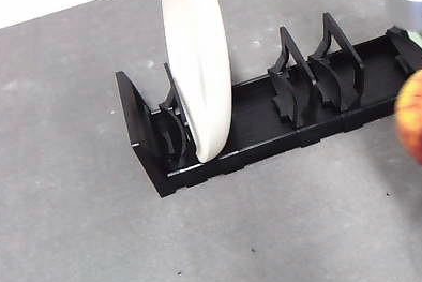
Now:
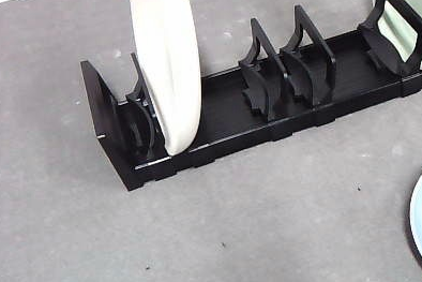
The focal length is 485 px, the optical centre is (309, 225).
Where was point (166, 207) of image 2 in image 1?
[197, 213]
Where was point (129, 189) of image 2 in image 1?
[161, 195]
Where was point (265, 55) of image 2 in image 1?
[293, 62]
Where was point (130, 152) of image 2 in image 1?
[162, 160]
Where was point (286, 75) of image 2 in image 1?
[314, 82]
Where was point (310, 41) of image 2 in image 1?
[338, 47]
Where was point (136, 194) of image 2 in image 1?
[168, 200]
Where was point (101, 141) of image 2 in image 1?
[135, 149]
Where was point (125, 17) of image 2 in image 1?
[158, 28]
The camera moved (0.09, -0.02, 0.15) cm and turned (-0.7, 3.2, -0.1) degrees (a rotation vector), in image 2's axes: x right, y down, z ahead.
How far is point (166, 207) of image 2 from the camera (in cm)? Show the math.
Same point in image 1: (197, 213)
Lens distortion: small
Without the rotation = (197, 213) rotated by (0.7, -3.2, 0.1) degrees = (168, 207)
Shift in x = 168 − 166 = 2 px, too small to triangulate
Depth by eye ≈ 49.1 cm
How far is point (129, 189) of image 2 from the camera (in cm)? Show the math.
Same point in image 1: (161, 195)
Lens distortion: small
Without the rotation = (161, 195) rotated by (0.7, -3.2, 0.1) degrees = (131, 188)
Shift in x = 131 − 129 = 2 px, too small to triangulate
Depth by eye ≈ 50.2 cm
